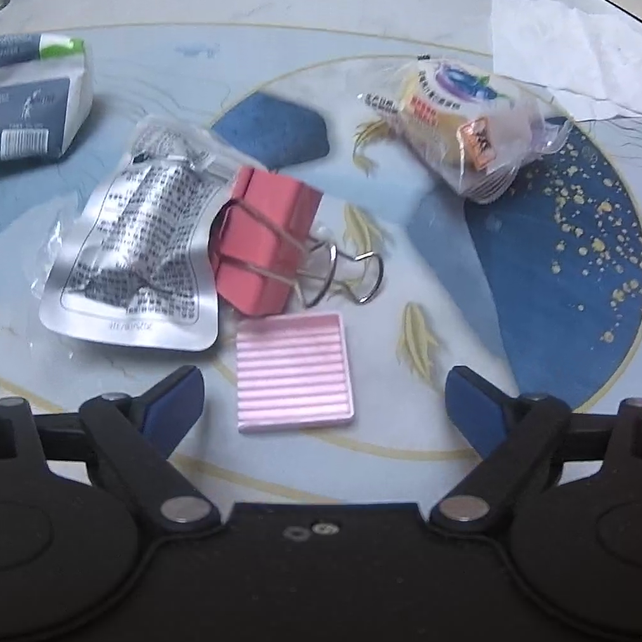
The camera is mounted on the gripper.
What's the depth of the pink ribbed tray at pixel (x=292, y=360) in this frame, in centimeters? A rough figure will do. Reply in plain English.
In camera coordinates, the pink ribbed tray at pixel (x=292, y=360) has a depth of 18cm.
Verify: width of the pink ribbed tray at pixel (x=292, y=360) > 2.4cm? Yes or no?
yes
